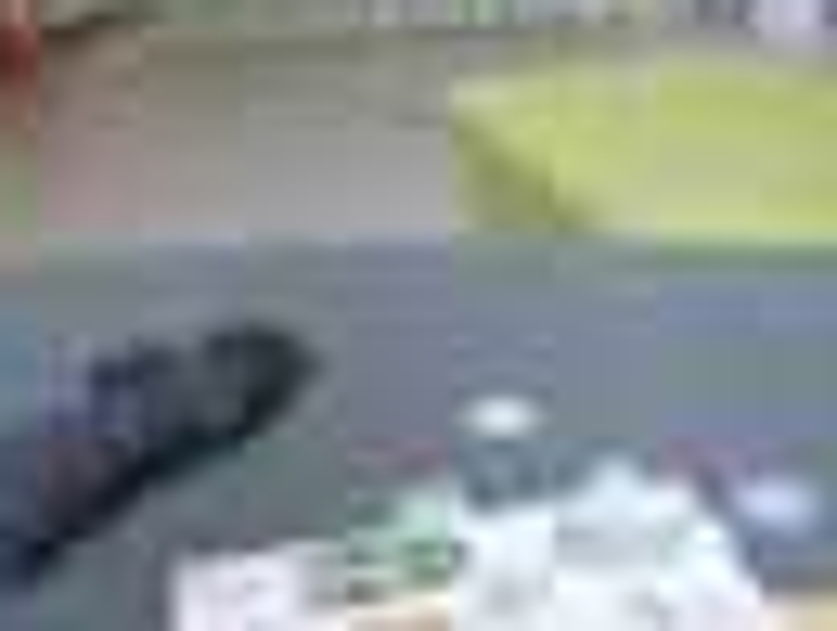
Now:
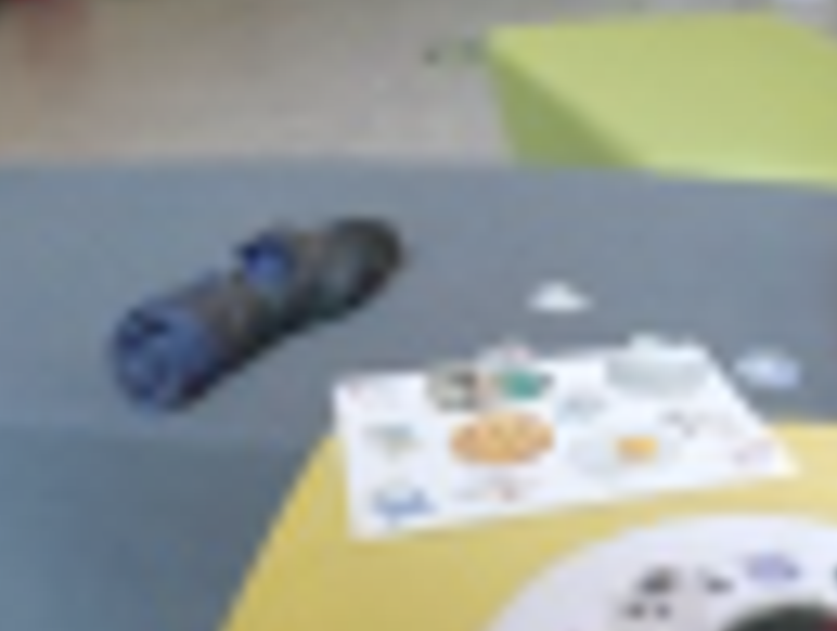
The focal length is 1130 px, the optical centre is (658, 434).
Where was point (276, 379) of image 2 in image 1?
[137, 548]
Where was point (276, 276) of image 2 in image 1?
[136, 410]
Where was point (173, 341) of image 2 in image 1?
[1, 505]
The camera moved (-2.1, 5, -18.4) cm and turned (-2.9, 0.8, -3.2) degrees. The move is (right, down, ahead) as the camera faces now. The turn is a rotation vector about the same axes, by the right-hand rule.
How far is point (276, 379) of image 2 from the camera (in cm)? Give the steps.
In image 1: (137, 548)
Lens distortion: too large to triangulate
Depth ≈ 69.4 cm
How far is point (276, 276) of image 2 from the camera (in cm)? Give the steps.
In image 1: (136, 410)
Lens distortion: too large to triangulate
Depth ≈ 71.5 cm
